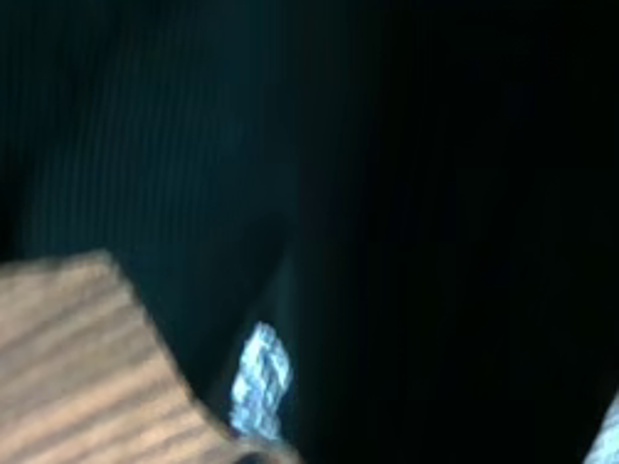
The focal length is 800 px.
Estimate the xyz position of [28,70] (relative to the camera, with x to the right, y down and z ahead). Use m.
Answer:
(-0.034, -0.020, 0.107)

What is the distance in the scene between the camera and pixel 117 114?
0.107m

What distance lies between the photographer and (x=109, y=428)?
12.8 cm

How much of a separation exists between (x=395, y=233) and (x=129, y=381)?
5.0 centimetres

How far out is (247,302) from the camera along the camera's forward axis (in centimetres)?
11.1

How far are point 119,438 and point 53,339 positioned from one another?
0.059 feet

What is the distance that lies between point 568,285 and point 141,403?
2.60 inches

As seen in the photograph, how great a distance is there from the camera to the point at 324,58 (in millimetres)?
96

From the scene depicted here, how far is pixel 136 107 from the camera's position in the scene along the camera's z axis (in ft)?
0.350

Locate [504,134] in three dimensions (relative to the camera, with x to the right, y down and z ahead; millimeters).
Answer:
(23, -12, 92)

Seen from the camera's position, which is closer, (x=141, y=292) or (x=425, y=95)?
(x=425, y=95)

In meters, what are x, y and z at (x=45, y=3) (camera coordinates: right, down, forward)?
(-0.031, -0.028, 0.103)

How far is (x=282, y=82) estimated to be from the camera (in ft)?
0.325

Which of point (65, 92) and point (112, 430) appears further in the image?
point (112, 430)

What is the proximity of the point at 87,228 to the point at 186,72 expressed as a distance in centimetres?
2.6

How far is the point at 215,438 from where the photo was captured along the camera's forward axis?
124 mm

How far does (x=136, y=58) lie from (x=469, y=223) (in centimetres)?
4.6

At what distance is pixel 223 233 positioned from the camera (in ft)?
0.357

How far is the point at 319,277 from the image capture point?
10.5 cm
